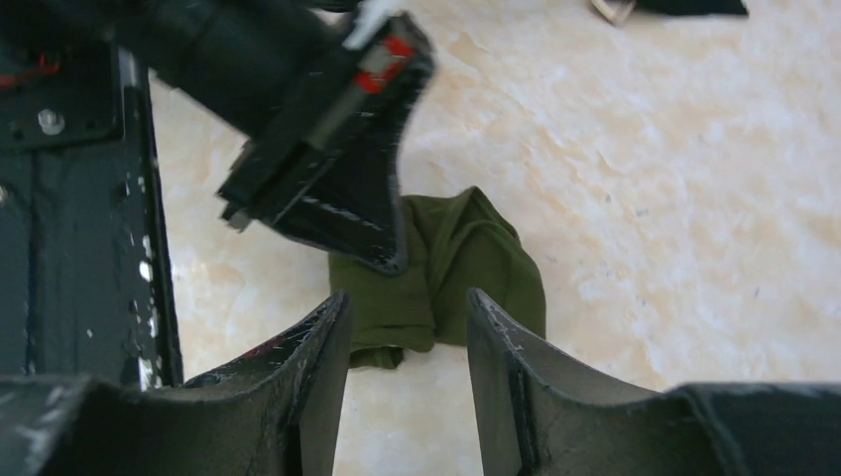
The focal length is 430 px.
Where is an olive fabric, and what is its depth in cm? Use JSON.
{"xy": [468, 255], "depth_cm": 25.4}
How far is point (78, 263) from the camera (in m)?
0.25
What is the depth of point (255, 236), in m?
0.27
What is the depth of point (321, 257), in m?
0.27
